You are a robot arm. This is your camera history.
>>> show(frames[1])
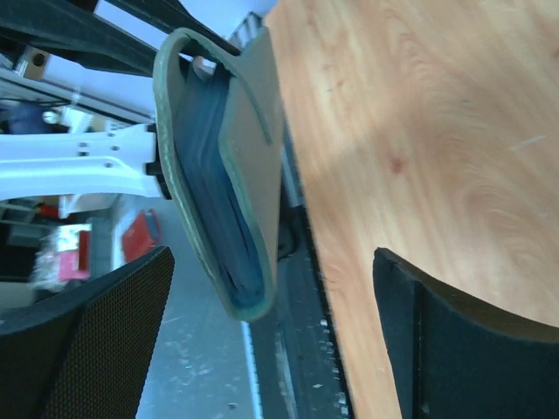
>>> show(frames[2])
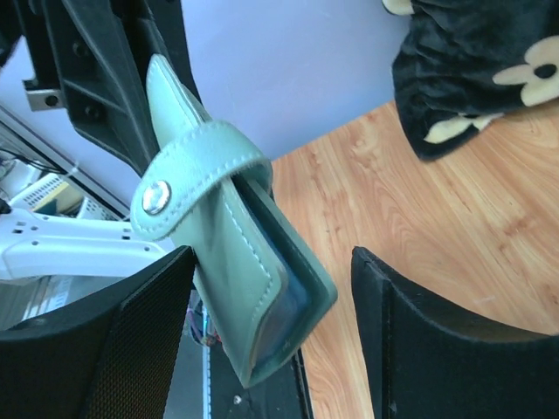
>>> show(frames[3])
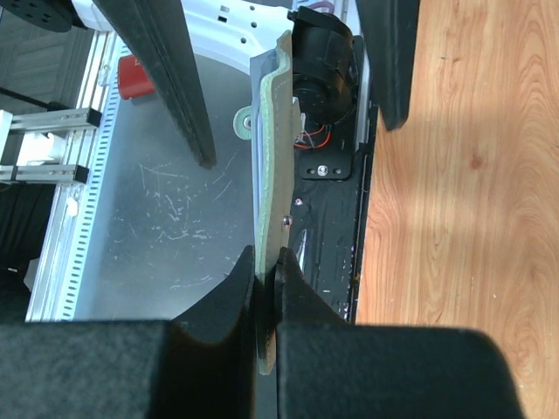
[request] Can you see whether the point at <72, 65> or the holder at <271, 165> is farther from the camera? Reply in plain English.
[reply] The point at <72, 65>.
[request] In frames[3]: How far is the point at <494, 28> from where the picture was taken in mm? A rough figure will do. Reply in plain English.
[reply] Estimated at 426 mm.
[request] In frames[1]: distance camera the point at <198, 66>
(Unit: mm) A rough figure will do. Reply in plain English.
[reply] The point at <198, 66> sits about 123 mm away.
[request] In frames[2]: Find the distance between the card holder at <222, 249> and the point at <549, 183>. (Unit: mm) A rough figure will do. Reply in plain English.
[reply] That's roughly 458 mm.
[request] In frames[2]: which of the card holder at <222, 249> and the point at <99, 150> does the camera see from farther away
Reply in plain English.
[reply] The point at <99, 150>, by depth.
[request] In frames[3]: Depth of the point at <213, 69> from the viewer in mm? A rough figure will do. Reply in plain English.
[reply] That's 605 mm.
